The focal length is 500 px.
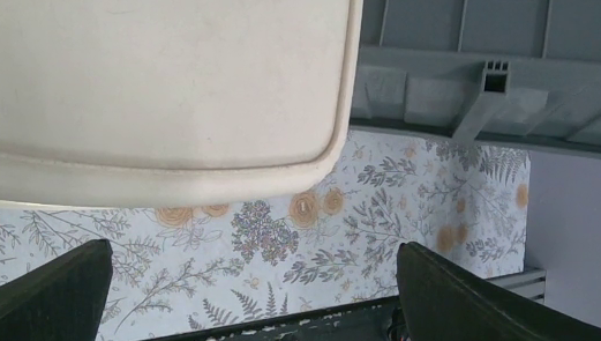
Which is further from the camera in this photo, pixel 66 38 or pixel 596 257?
pixel 596 257

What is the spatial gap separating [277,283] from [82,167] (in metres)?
0.338

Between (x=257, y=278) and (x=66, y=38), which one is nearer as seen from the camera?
(x=66, y=38)

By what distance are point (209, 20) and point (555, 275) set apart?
85.4cm

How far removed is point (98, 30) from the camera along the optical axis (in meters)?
0.180

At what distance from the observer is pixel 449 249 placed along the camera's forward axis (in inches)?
27.13

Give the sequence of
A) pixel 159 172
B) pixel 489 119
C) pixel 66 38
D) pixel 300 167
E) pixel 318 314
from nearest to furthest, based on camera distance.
pixel 66 38, pixel 159 172, pixel 300 167, pixel 489 119, pixel 318 314

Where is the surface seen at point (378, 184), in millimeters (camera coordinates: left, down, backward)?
(-90, 16, -585)

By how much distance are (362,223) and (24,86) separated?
44.7 centimetres

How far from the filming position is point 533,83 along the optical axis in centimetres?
40.5

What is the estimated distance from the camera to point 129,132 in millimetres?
189

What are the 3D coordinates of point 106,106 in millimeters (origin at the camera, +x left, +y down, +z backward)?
(73, -24, -182)

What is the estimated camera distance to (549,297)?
2.899ft

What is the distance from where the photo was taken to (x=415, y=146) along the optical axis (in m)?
0.628

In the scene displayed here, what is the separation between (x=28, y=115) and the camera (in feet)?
0.539

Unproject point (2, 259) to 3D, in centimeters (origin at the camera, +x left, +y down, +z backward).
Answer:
(20.7, 6.2, -32.5)

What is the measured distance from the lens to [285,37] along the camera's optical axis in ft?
0.777

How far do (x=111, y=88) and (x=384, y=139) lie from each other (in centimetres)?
44.0

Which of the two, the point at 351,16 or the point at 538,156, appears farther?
the point at 538,156

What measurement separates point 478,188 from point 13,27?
0.672m

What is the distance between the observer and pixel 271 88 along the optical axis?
23.2 cm

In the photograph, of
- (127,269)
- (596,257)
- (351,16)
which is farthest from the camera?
(596,257)

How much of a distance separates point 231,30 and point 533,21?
0.268m
